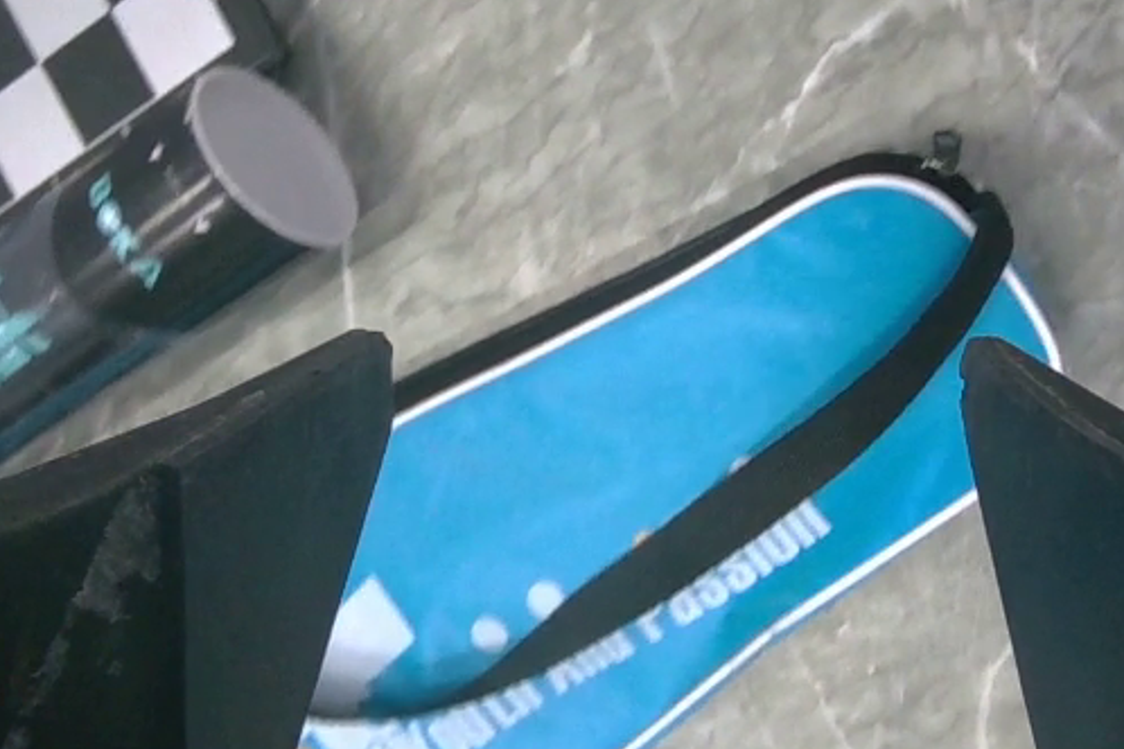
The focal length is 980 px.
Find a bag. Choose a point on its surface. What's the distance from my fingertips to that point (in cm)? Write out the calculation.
Where the fingertips would meet: pixel (670, 356), depth ≈ 14.9 cm
Bag: pixel (680, 452), depth ≈ 29.2 cm
Forward = object depth − fingertip depth = 29.2 − 14.9 = 14.3 cm
Right of the fingertips ≈ -0.3 cm
Down from the fingertips ≈ 4.7 cm
Straight-line distance = √(forward² + right² + down²) = √(14.3² + (-0.3)² + 4.7²) = 15.1 cm
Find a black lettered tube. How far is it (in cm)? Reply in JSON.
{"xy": [215, 192], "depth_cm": 28.5}
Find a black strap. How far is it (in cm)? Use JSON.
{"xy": [813, 452], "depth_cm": 27.7}
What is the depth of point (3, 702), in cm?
6.9
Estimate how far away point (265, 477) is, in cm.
10.8
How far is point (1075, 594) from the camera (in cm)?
10.2
